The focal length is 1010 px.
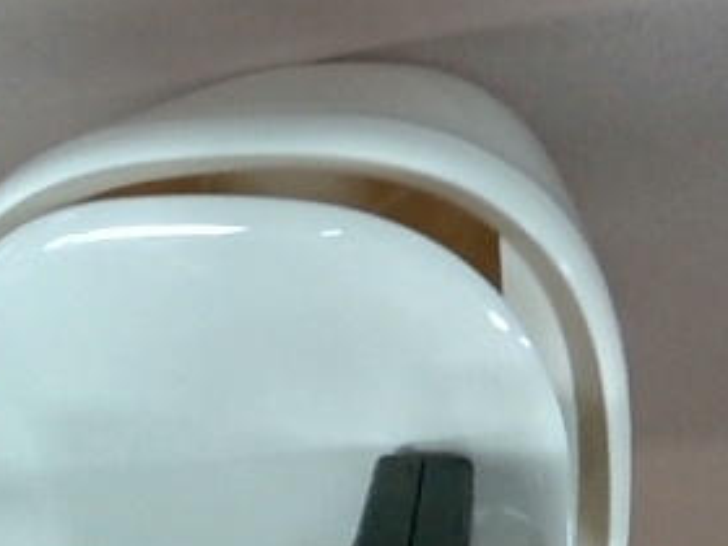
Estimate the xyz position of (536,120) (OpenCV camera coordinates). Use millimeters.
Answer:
(52, -46, 297)

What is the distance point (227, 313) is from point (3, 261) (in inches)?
1.56

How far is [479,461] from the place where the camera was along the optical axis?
18.2 cm

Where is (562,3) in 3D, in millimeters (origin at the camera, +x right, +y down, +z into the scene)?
(58, -79, 285)

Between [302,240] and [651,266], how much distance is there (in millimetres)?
168

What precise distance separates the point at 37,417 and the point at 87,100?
0.151 meters

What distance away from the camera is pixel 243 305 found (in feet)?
0.581

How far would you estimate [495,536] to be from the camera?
180mm

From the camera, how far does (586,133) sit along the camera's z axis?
29.6 centimetres

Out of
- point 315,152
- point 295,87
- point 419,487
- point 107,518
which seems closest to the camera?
point 419,487

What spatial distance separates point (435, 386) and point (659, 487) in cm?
18.1

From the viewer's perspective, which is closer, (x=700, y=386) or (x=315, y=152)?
(x=315, y=152)

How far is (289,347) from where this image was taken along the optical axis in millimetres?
179

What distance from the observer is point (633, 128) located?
0.294m

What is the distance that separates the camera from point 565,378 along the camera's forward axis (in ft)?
0.598

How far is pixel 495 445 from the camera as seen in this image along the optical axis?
0.180m

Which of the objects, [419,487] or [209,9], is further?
[209,9]

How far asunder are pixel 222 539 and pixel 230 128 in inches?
2.95

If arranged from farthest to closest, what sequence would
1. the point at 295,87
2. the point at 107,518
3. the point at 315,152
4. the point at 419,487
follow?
1. the point at 295,87
2. the point at 107,518
3. the point at 315,152
4. the point at 419,487

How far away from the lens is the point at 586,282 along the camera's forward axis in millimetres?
178

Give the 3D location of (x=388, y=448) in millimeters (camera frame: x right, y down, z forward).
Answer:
(5, 31, 184)

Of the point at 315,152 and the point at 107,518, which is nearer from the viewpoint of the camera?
the point at 315,152

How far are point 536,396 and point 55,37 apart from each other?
20.4cm
